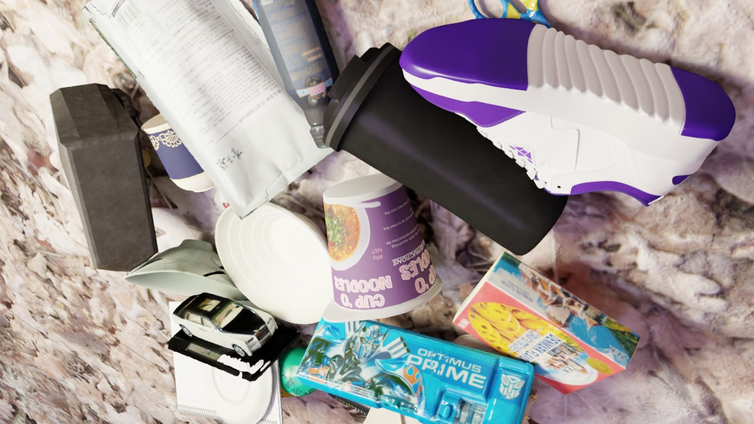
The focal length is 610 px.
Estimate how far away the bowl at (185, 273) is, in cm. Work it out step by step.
Opposite edges: (125, 279), (238, 288)
True size ≈ 15.4 cm
Apparent size = √((238 − 125)² + (288 − 279)²) = 113 px
Depth = focal length × true size ÷ apparent size = 610 × 15.4 ÷ 113 = 83.1 cm
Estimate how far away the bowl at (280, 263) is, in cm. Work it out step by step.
Opposite edges: (274, 203), (274, 316)
True size ≈ 13.8 cm
Apparent size = 316 − 203 = 113 px
Depth = focal length × true size ÷ apparent size = 610 × 13.8 ÷ 113 = 74.5 cm
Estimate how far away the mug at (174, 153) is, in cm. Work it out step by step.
Opposite edges: (148, 119), (203, 192)
True size ≈ 10.6 cm
Apparent size = √((203 − 148)² + (192 − 119)²) = 91 px
Depth = focal length × true size ÷ apparent size = 610 × 10.6 ÷ 91 = 71.1 cm
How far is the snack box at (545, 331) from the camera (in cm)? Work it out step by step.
Opposite edges: (479, 280), (622, 370)
True size ≈ 16.7 cm
Apparent size = √((622 − 479)² + (370 − 280)²) = 169 px
Depth = focal length × true size ÷ apparent size = 610 × 16.7 ÷ 169 = 60.3 cm
